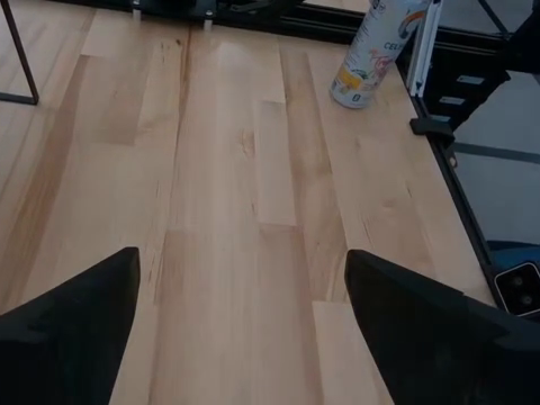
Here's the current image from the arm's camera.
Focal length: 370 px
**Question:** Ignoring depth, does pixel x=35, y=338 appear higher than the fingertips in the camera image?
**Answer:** No.

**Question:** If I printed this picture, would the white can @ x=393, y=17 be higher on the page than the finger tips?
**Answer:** Yes.

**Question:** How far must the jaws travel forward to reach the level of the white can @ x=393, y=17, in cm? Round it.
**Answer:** Around 34 cm forward.

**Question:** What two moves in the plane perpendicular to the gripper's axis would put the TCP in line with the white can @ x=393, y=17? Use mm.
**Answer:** Move 178 mm to the right and 115 mm up.

